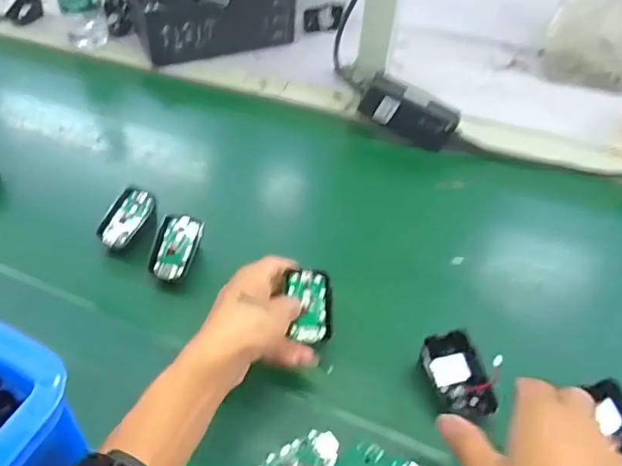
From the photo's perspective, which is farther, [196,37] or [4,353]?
[196,37]

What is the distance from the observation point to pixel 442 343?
47.0 cm

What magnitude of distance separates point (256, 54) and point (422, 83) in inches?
10.16

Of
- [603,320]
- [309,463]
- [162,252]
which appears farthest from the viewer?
[603,320]

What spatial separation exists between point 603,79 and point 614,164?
0.580 ft

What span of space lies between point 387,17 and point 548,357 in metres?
0.668

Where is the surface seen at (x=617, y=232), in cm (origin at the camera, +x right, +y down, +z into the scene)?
(46.9, -0.3, 92.1)

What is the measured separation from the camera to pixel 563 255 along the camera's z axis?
3.187ft

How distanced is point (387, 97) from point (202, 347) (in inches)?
16.85

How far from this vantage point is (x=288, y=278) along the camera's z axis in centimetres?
49.6

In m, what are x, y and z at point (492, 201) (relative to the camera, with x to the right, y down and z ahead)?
(0.310, -0.057, 1.000)

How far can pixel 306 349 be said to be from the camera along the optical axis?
0.450 m

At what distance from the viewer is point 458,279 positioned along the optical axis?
3.518ft

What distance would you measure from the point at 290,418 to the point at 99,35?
27.51 inches

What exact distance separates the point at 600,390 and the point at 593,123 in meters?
0.464

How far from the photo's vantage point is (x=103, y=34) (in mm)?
846

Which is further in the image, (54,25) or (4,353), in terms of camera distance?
(54,25)

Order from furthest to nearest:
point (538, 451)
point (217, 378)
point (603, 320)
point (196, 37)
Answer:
point (603, 320), point (196, 37), point (217, 378), point (538, 451)

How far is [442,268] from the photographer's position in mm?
1084

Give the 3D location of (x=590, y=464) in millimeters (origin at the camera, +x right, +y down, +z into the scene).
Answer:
(149, 125, 324)

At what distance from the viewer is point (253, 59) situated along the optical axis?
836 mm

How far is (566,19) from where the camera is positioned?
0.776 metres

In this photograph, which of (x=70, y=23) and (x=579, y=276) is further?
(x=579, y=276)
